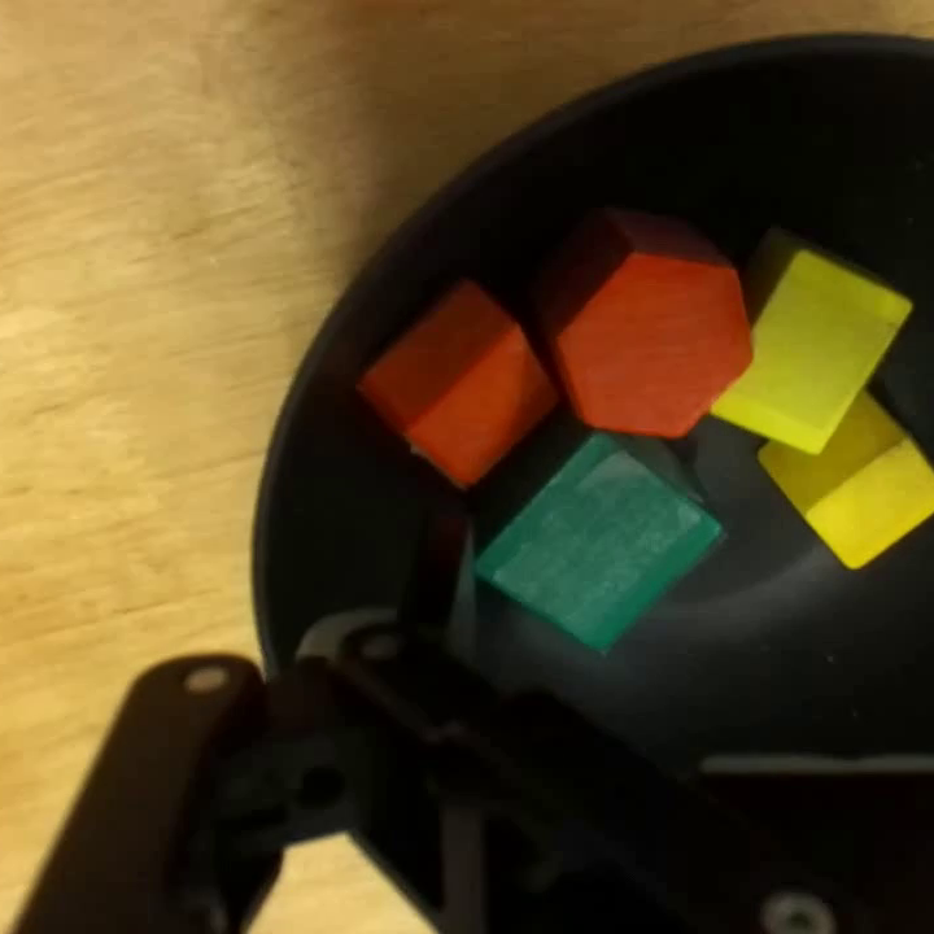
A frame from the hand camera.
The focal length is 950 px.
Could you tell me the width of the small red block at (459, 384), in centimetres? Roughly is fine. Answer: about 3 centimetres
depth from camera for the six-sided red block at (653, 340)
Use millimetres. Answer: about 171 millimetres
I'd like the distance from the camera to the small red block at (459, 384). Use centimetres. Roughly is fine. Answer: about 17 centimetres
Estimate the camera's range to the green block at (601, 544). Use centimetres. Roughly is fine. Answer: about 19 centimetres
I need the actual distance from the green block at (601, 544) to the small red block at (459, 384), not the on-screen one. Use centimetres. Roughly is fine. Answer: about 5 centimetres
